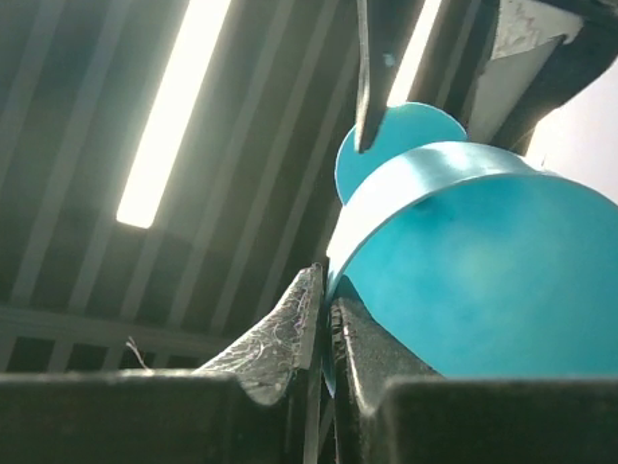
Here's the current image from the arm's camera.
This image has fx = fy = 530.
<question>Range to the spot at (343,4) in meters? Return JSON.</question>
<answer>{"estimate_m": 1.84}</answer>
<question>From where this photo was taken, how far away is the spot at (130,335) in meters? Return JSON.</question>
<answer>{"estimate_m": 1.66}</answer>
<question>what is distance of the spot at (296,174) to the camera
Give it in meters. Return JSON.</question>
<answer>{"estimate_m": 1.88}</answer>
